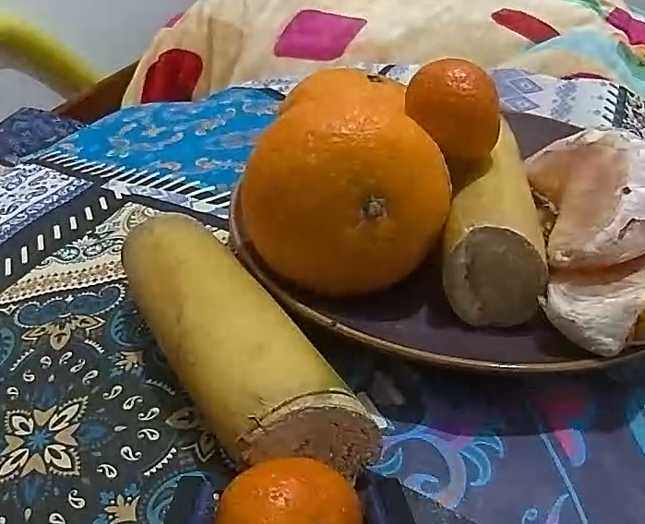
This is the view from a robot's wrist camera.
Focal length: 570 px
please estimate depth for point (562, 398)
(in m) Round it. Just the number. 0.16
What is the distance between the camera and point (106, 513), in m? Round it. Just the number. 0.13
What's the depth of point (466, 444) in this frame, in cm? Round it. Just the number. 15
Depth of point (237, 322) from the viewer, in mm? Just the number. 147
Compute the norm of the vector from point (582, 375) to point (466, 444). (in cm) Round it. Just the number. 5
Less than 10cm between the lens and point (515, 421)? No.
